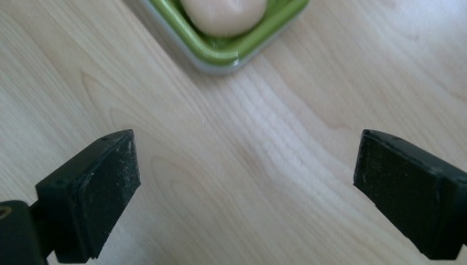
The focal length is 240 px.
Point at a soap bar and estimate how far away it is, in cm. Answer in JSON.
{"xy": [223, 18], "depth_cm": 14.5}
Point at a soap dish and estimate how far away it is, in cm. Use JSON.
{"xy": [218, 55], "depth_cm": 14.1}
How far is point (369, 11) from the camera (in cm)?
19.1
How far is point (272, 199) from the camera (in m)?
0.180
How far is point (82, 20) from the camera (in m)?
0.166
